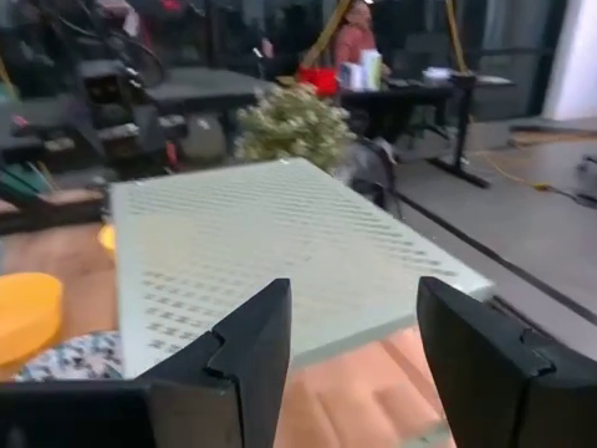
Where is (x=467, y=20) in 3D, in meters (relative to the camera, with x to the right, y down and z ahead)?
(1.623, -1.955, 3.770)

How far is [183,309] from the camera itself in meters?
0.25

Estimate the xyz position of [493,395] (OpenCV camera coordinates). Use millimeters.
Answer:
(33, 29, 66)

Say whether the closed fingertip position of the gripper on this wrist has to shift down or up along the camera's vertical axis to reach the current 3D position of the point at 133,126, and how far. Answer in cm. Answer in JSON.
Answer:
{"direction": "up", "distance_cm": 14.9}

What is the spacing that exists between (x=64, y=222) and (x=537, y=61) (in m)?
4.83

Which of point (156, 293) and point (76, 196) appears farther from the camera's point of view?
point (76, 196)

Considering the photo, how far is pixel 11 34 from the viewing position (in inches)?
104.62

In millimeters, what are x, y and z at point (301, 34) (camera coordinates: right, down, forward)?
(30, -1545, 3279)

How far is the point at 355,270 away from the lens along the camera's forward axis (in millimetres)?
287

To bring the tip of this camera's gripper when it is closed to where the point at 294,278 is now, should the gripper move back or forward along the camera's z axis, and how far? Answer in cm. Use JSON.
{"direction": "forward", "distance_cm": 17.2}

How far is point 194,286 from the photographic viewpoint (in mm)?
273

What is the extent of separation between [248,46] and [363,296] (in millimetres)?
3347

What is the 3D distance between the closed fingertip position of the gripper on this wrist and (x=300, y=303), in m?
0.15

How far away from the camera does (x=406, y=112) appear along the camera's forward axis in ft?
10.16

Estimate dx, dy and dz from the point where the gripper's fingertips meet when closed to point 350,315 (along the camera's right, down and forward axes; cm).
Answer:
(1.5, 3.7, 13.6)

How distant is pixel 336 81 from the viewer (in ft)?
8.31

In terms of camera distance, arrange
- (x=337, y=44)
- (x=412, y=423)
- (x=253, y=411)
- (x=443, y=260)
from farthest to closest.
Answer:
(x=337, y=44) → (x=412, y=423) → (x=443, y=260) → (x=253, y=411)

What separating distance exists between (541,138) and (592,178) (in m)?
1.22

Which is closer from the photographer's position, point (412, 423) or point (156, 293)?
point (156, 293)

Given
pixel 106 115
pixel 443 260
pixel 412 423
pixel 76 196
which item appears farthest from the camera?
pixel 76 196

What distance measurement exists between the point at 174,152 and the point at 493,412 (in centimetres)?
56.9

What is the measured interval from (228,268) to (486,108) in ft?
15.23

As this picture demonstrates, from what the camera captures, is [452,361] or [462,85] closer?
[452,361]

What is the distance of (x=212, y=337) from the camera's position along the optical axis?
7.3cm

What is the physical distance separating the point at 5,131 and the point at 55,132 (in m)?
0.68

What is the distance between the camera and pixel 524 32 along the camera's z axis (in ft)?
12.95

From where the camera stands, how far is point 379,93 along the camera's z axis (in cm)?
252.1
